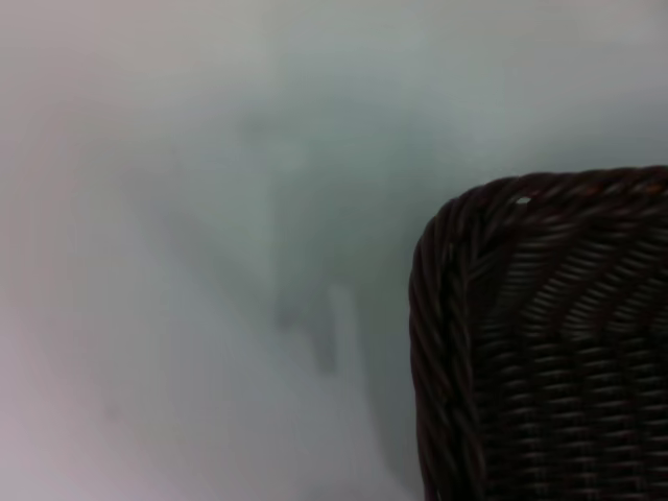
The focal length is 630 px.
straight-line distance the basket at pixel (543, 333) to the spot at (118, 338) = 18 centimeters.
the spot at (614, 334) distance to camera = 28 centimeters.
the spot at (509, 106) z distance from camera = 30 centimeters.
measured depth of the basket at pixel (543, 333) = 28 centimeters.
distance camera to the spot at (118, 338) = 26 centimeters.
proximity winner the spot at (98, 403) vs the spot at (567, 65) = The spot at (98, 403).
